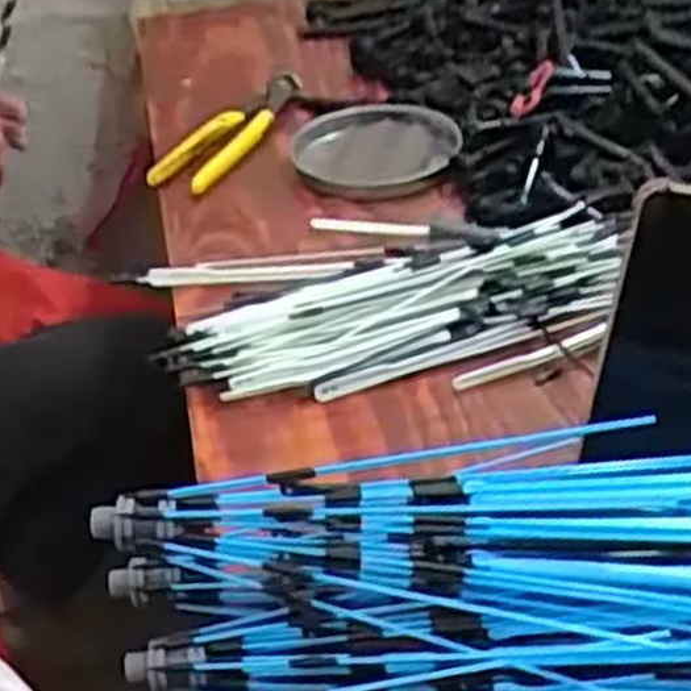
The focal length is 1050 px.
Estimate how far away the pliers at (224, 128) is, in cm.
88.7
